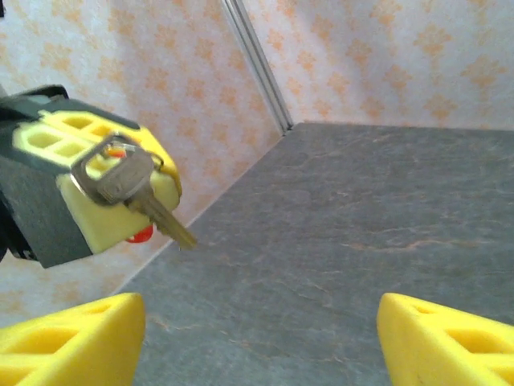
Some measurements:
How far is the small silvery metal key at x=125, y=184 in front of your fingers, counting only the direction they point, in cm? roughly 3.5 cm
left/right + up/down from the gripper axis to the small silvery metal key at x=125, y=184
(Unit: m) 0.049 m to the left, 0.024 m up
